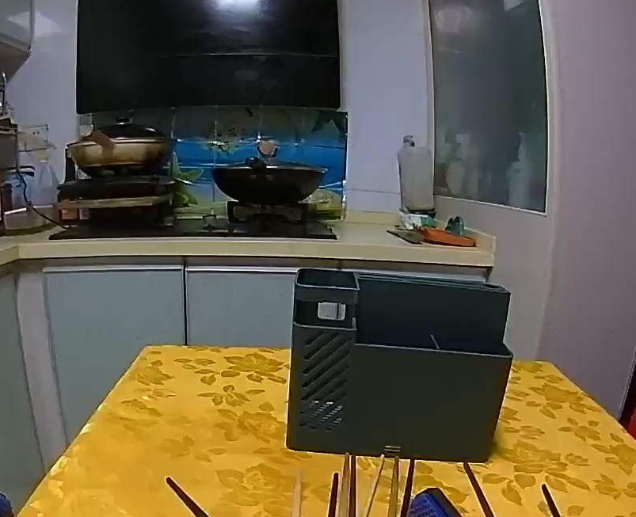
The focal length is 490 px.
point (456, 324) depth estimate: 464 millimetres
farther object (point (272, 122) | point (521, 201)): Point (272, 122)
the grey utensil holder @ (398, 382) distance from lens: 430 millimetres
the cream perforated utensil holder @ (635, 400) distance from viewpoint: Not in this picture
